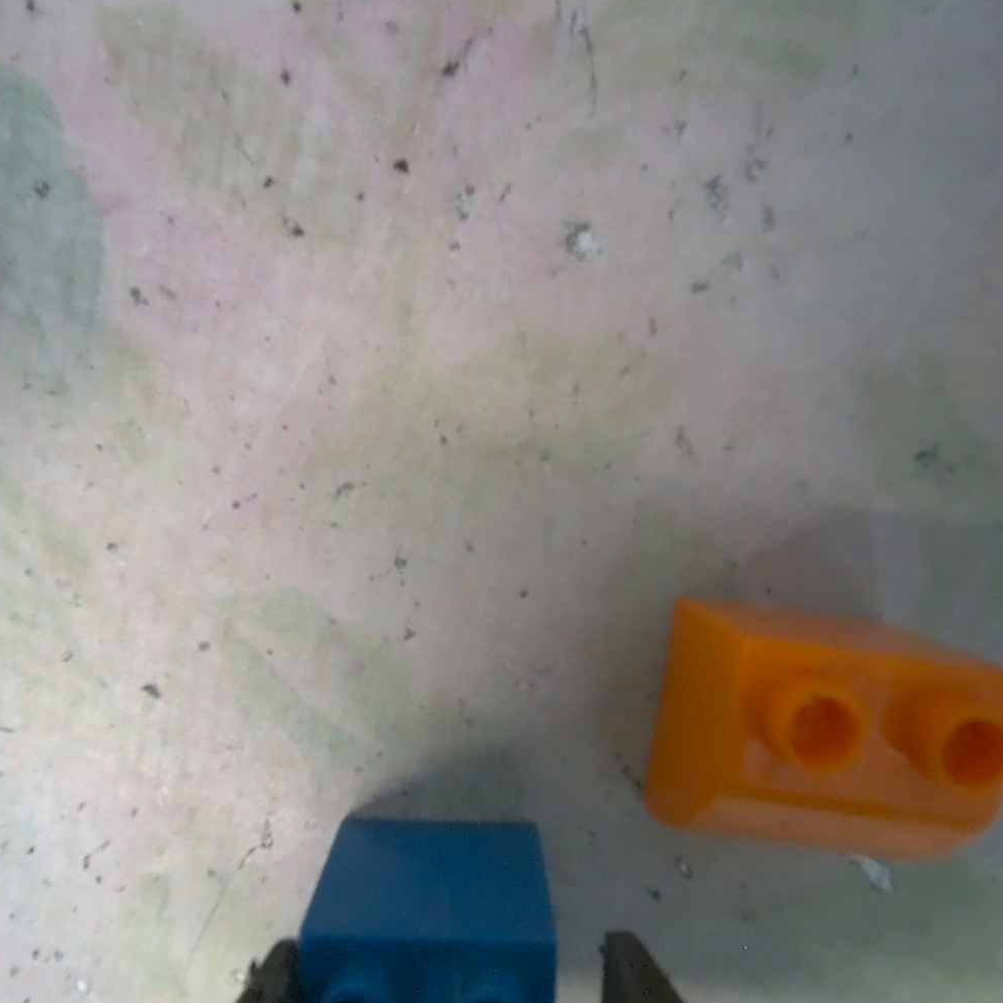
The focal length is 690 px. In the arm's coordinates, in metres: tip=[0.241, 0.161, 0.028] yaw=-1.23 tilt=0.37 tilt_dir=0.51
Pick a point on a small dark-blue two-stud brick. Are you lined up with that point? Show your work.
Small dark-blue two-stud brick: at (431, 926)
Spot straight below the gripper: (443, 968)
Error right in the picture ≈ -0.001 m
Error up in the picture ≈ 0.013 m
Picture right, in the arm's axes = (cos(yaw), sin(yaw)) = (cos(-1.23), sin(-1.23)) = (0.334, -0.942)
Picture up, in the arm's axes = (-sin(yaw), cos(yaw)) = (0.942, 0.334)
Move = error right · picture right + error up · picture up = -0.001 · (0.334, -0.942) + 0.013 · (0.942, 0.334) = (0.012, 0.005) m
New position = tip + move = (0.241, 0.161) + (0.012, 0.005) = (0.253, 0.166) m
Distance to move = √(0.012² + 0.005²) = 0.013 m
Lined up (within 0.02 m)? 0.013 < 0.02, so yes
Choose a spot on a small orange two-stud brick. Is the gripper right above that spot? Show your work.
Small orange two-stud brick: at (826, 734)
Spot straight below the gripper: (443, 968)
Error right in the picture ≈ 0.043 m
Error up in the picture ≈ 0.036 m
Picture right, in the arm's axes = (cos(yaw), sin(yaw)) = (cos(-1.23), sin(-1.23)) = (0.334, -0.942)
Picture up, in the arm's axes = (-sin(yaw), cos(yaw)) = (0.942, 0.334)
Move = error right · picture right + error up · picture up = 0.043 · (0.334, -0.942) + 0.036 · (0.942, 0.334) = (0.048, -0.028) m
New position = tip + move = (0.241, 0.161) + (0.048, -0.028) = (0.289, 0.133) m
Distance to move = √(0.048² + (-0.028)²) = 0.056 m
Lined up (within 0.02 m)? 0.056 ≥ 0.02, so no
